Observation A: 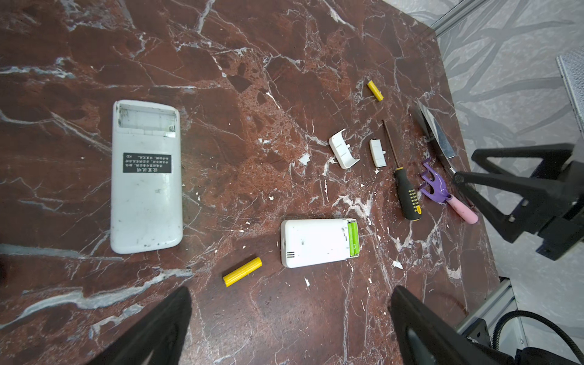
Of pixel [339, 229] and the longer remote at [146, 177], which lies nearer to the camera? The longer remote at [146, 177] is closest.
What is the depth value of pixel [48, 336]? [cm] Its depth is about 15.5 cm.
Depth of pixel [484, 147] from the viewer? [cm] The camera is 59.1 cm from pixel [484, 147].
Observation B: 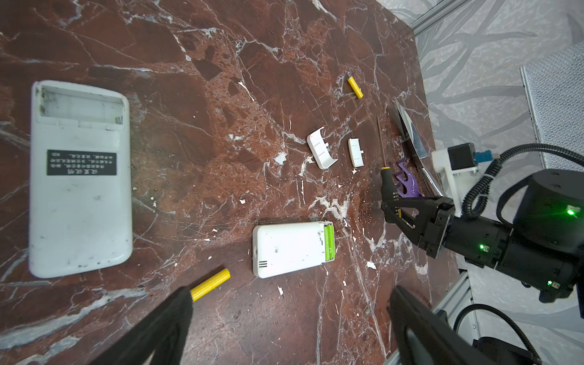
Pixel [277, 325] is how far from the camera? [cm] About 24.5 cm from the camera.
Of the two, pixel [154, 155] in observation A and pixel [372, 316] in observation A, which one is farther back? My answer is pixel [372, 316] in observation A.
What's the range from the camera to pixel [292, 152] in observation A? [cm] Pixel [292, 152] in observation A sits about 29.2 cm away.
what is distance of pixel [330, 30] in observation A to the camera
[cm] Depth: 38.3 cm.
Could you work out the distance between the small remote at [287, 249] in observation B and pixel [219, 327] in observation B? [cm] 10.0 cm
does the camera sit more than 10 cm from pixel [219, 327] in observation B Yes.
